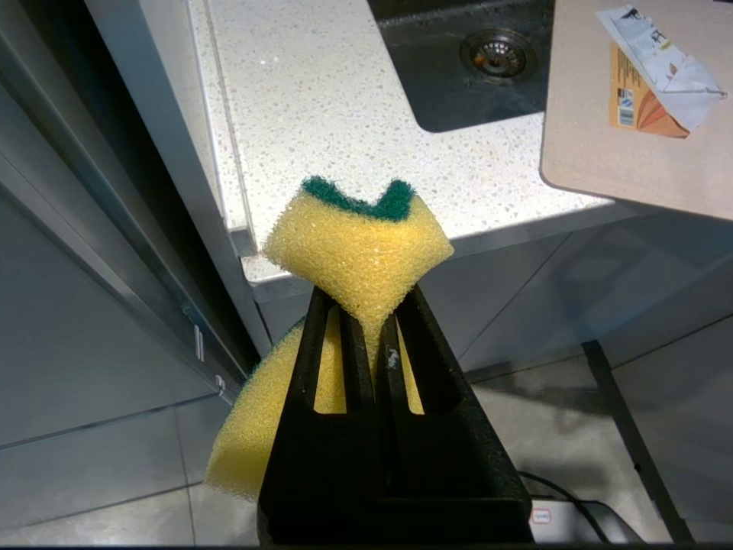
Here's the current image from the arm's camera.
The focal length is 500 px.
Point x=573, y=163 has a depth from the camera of 41.1cm.
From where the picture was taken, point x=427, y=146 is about 41.2cm away.
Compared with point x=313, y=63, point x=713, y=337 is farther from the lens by 39.7cm.
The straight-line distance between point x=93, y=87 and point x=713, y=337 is 94.5cm.
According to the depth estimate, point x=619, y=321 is 92.4cm from the camera.
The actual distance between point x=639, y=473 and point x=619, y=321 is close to 44.4cm.
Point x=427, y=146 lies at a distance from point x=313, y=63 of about 13.2cm.
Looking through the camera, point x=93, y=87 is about 20.6cm away.
